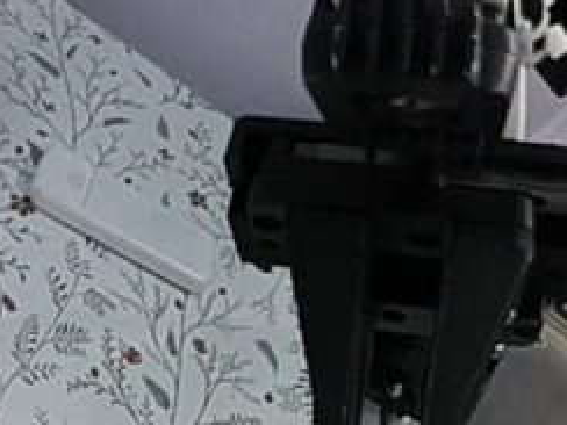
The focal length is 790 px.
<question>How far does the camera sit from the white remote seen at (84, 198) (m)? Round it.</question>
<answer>0.48 metres</answer>
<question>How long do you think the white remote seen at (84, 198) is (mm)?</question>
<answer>131 millimetres</answer>
